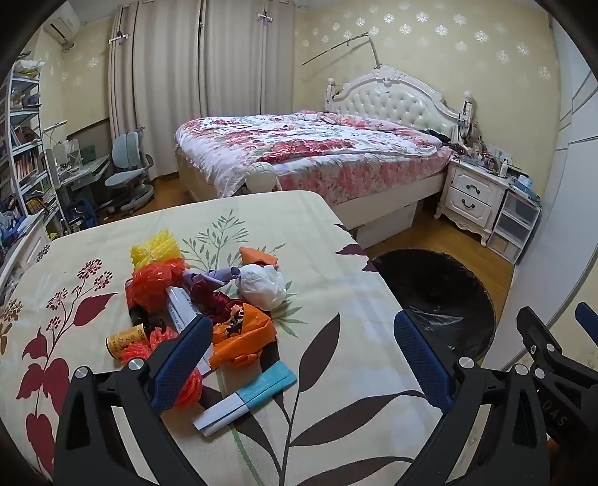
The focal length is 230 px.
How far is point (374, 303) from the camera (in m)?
0.25
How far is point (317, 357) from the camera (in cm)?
19.2
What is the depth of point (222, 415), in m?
0.13
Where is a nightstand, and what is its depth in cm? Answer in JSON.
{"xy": [472, 193], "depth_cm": 137.3}
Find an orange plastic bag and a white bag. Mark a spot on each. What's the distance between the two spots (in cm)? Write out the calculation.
Orange plastic bag: at (239, 350), depth: about 16.4 cm
White bag: at (260, 286), depth: about 21.4 cm
Difference in the image plane: about 4.5 cm
Depth difference = 21.4 - 16.4 = 5.0 cm
Total distance = sqrt(difference in the image plane^2 + depth difference^2) = sqrt(4.5^2 + 5.0^2) = 6.7 cm
